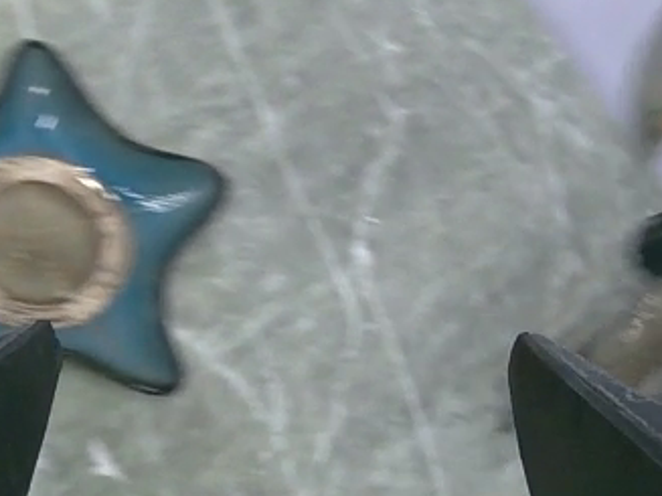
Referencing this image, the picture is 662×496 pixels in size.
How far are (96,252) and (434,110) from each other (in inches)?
12.98

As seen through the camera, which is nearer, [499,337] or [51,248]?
[51,248]

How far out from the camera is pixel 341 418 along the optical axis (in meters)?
0.505

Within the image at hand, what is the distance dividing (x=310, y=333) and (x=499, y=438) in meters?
0.160

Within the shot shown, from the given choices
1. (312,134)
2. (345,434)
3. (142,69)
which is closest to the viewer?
(345,434)

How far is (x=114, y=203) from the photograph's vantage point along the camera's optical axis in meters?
0.474

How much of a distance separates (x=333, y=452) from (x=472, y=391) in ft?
0.416

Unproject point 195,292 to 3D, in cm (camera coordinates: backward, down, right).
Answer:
(-48.9, 2.8, -8.4)

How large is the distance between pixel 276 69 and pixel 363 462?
11.59 inches

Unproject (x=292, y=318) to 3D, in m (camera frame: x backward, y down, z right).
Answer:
(-0.517, 0.046, -0.025)

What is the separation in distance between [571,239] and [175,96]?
36.2 centimetres

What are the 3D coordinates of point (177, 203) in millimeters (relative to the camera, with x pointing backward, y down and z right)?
(-476, -27, -93)

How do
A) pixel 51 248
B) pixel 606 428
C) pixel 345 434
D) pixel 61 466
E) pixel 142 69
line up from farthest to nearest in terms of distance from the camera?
pixel 142 69 > pixel 345 434 > pixel 51 248 > pixel 61 466 > pixel 606 428

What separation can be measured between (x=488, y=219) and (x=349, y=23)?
200 mm

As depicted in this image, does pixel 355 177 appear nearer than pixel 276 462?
No

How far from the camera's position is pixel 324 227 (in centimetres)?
56.1

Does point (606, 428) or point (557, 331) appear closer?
point (606, 428)

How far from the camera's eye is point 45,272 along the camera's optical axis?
438 millimetres

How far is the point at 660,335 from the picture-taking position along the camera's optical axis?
0.567m

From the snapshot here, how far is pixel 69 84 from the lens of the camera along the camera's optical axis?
463 mm

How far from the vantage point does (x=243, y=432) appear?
0.469 metres

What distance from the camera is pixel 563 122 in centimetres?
75.4

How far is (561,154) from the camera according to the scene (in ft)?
2.401
